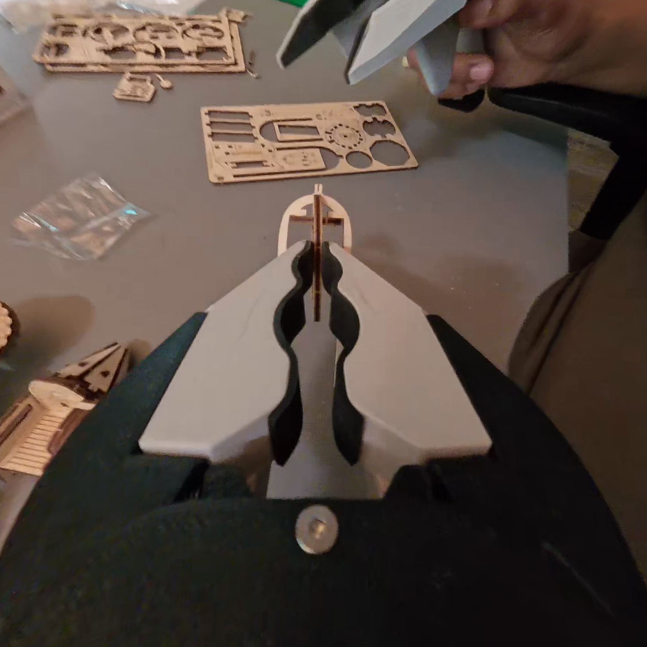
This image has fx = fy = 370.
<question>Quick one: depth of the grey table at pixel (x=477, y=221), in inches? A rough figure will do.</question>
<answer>approximately 11 in</answer>
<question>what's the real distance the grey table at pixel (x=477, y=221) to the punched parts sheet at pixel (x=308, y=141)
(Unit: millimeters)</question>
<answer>approximately 149 mm</answer>
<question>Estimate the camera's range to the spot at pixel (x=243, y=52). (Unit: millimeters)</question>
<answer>approximately 333 mm</answer>
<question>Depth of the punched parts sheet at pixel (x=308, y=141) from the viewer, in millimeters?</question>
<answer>approximately 285 mm</answer>
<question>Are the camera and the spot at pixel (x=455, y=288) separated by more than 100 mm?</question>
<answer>yes</answer>
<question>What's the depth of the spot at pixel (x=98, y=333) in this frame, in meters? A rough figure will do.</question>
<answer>approximately 0.20 m</answer>
